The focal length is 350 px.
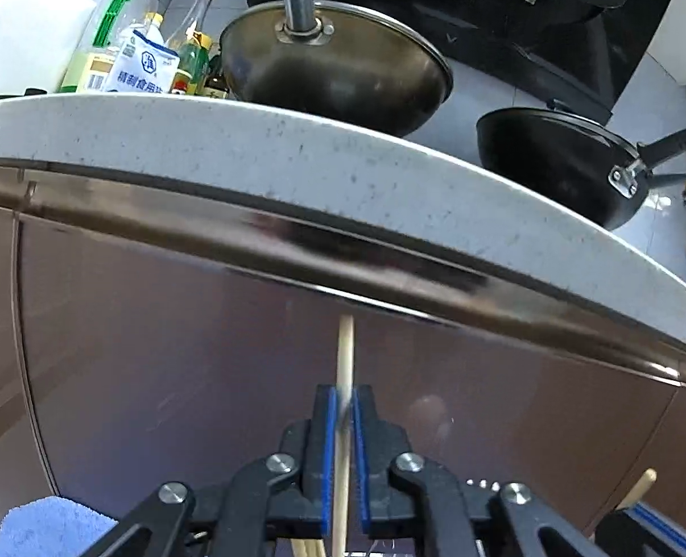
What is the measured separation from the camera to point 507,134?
43.4cm

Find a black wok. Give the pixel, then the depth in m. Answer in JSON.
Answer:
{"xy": [558, 164], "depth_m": 0.391}

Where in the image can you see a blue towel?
[35, 556]

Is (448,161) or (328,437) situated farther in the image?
(448,161)

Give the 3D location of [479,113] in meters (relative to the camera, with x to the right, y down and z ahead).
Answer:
(0.305, -0.377, 0.687)

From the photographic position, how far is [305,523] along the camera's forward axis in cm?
6.0

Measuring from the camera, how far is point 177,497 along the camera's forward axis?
0.059 metres

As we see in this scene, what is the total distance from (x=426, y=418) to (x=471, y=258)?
0.096 metres

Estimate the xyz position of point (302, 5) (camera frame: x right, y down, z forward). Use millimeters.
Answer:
(-38, -255, 250)

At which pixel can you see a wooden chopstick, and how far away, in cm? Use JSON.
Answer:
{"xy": [345, 350], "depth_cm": 12.8}

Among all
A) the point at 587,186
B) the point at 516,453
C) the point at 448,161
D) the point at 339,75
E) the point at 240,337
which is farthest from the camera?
the point at 587,186

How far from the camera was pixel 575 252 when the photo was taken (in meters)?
0.166

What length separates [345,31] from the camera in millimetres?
291

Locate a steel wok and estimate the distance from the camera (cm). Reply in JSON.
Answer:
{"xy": [337, 73], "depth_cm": 33.7}

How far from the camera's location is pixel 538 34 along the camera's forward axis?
532mm

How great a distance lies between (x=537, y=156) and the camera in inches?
16.11

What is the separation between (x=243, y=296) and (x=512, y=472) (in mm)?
220

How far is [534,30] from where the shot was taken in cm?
52.8

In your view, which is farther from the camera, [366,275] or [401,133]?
[401,133]

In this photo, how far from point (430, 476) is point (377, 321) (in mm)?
112

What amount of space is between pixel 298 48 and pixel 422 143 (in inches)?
17.71
